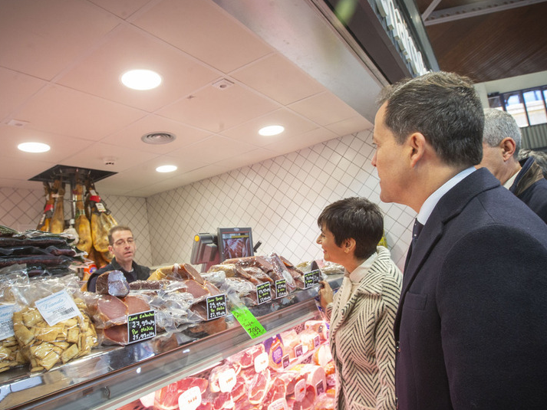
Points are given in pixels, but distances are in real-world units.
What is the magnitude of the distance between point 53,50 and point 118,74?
0.45 meters

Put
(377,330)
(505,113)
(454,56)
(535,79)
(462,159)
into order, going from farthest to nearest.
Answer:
1. (535,79)
2. (454,56)
3. (505,113)
4. (377,330)
5. (462,159)

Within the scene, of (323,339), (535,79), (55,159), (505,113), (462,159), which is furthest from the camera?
(535,79)

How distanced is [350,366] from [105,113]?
281 centimetres

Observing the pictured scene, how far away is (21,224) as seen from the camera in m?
5.12

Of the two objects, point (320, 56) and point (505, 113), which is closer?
point (505, 113)

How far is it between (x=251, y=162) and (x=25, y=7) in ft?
12.4

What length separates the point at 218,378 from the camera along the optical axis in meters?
1.75

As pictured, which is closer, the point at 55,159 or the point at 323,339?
the point at 323,339

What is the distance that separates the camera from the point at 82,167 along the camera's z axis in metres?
4.56

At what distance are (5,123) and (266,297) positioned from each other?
285cm

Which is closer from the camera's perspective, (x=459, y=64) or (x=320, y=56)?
(x=320, y=56)

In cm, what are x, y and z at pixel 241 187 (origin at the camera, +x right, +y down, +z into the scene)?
(-50, -27, 575)

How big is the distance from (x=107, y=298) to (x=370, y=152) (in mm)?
3972

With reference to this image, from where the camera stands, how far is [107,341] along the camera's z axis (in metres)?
1.03

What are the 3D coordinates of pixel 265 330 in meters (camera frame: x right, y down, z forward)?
(-0.04, 0.52, 1.51)

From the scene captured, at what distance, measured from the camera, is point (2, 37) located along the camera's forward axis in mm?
2063

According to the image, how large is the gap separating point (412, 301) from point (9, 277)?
3.55ft

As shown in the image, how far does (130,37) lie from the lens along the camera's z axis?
223cm

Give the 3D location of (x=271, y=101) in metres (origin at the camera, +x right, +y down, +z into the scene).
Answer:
(-0.03, -0.94, 3.44)

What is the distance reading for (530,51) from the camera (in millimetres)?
7747

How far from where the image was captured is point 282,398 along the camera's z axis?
6.38ft

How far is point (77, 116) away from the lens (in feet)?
10.3
